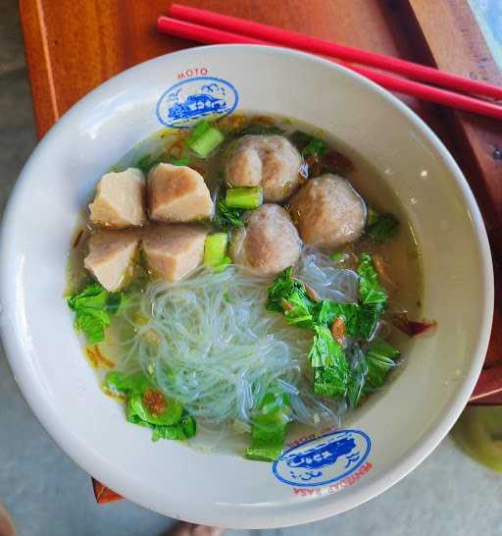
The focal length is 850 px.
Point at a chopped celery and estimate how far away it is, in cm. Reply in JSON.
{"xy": [270, 428], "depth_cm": 35.3}
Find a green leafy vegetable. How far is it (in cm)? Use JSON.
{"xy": [354, 328], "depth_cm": 36.4}
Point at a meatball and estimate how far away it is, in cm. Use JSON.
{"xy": [327, 212], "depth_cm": 36.2}
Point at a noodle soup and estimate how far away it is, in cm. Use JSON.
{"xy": [244, 282], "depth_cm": 37.4}
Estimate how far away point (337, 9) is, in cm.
38.7
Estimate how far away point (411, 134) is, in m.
0.336
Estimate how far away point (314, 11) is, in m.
0.386
